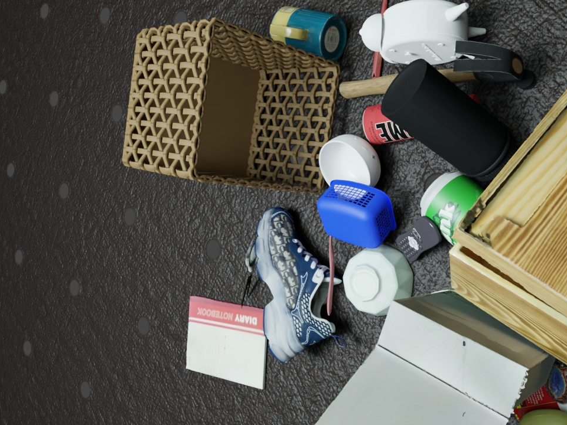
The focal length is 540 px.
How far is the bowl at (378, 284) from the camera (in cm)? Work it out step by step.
Edges: (342, 280), (413, 280)
Real size across the line of sight ≈ 11.2 cm
Size in pixels = 413 - 342 = 71 px
Distance = focal length × real size / size in pixels = 540 × 11.2 / 71 = 85.2 cm
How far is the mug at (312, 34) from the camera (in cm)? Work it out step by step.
Edges: (273, 17), (346, 44)
Real size across the line of sight ≈ 13.1 cm
Size in pixels = √((346 - 273)² + (44 - 17)²) = 78 px
Distance = focal length × real size / size in pixels = 540 × 13.1 / 78 = 90.7 cm
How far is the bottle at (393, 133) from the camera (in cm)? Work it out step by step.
Edges: (362, 114), (478, 101)
Real size across the line of sight ≈ 17.7 cm
Size in pixels = √((478 - 362)² + (114 - 101)²) = 117 px
Distance = focal length × real size / size in pixels = 540 × 17.7 / 117 = 81.7 cm
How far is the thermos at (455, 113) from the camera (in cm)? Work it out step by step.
Edges: (393, 80), (504, 166)
Real size across the line of sight ≈ 18.9 cm
Size in pixels = √((504 - 393)² + (166 - 80)²) = 140 px
Distance = focal length × real size / size in pixels = 540 × 18.9 / 140 = 72.9 cm
